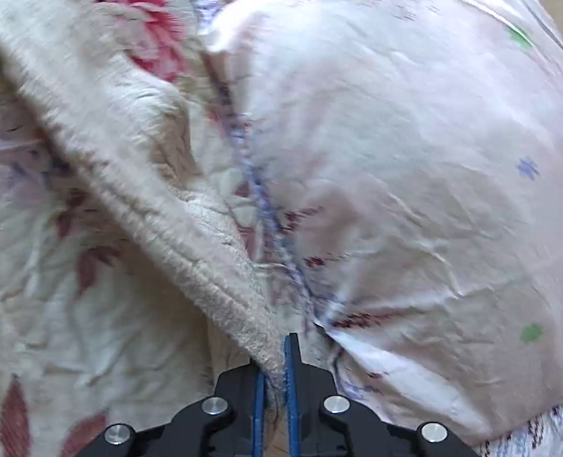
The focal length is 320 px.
- farther item, the surface at (56, 247) vs the surface at (305, 207): the surface at (305, 207)
- distance from the surface at (240, 417) to the surface at (56, 247): 10.4 cm
- the surface at (386, 387) z-depth: 24.7 cm
- estimated depth of the surface at (470, 259): 19.3 cm
- range delta the surface at (468, 151) minus the surface at (240, 417): 10.9 cm
- point-to-point distance the surface at (470, 259)–the surface at (194, 54): 25.4 cm
